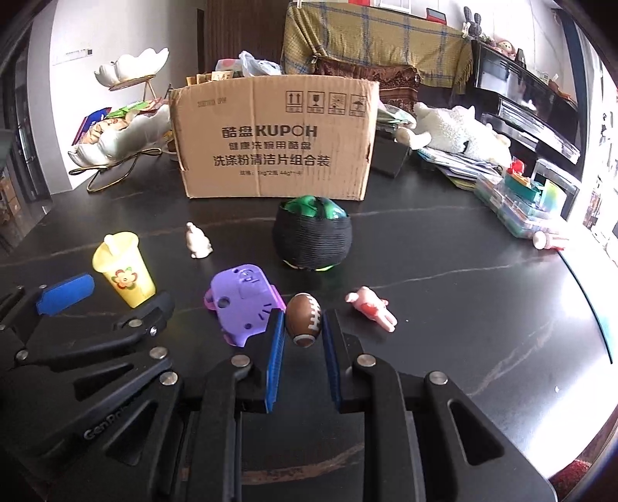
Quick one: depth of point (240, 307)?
about 14.2 cm
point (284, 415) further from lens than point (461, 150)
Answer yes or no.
no
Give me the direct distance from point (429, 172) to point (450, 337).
about 35.4 cm
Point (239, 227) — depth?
about 24.7 cm
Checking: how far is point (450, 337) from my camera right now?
about 14.8 cm
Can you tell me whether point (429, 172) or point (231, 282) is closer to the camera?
point (231, 282)
